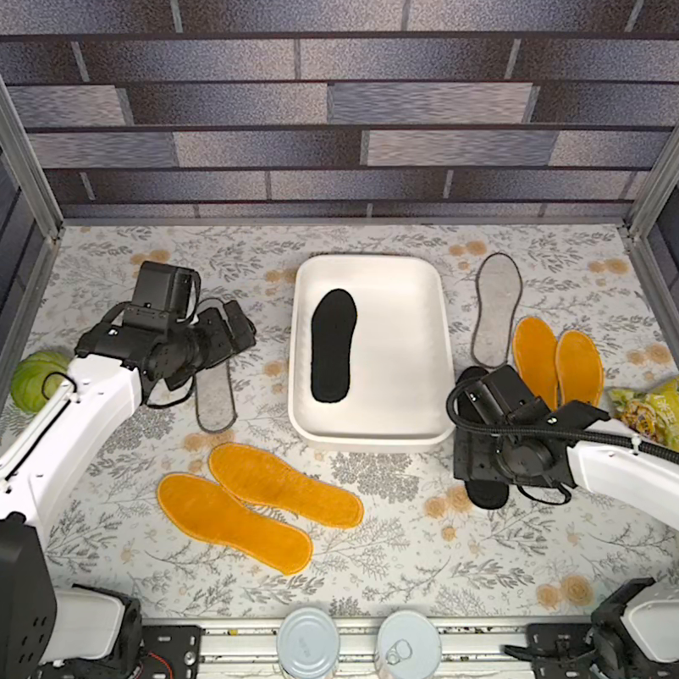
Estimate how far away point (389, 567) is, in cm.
82.9
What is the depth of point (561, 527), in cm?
86.1
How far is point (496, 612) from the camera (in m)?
0.793
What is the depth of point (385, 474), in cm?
90.9
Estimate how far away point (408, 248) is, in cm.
119.8
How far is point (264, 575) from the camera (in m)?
0.821
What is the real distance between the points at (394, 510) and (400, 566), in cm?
7.5
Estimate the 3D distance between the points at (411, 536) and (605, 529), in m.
0.274
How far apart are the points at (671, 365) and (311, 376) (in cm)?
60.9
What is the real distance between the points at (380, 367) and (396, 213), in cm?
38.8
